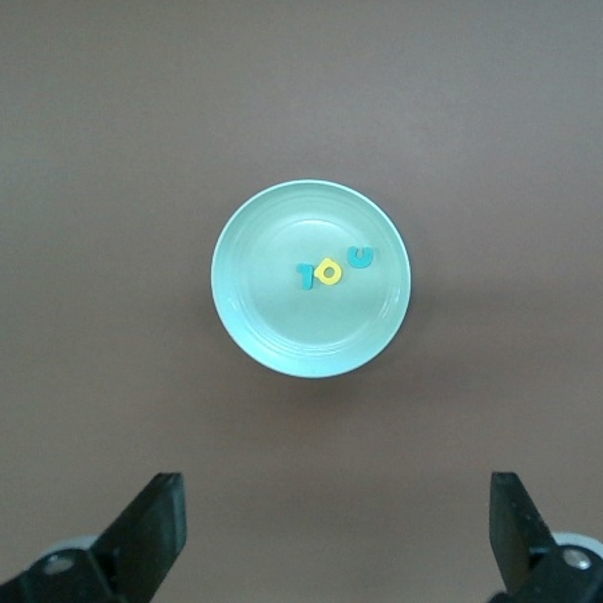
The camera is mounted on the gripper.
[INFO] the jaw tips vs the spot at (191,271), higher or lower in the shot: lower
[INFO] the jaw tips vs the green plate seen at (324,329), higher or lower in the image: lower
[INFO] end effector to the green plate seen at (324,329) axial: 375 millimetres
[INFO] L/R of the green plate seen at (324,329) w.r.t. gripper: left
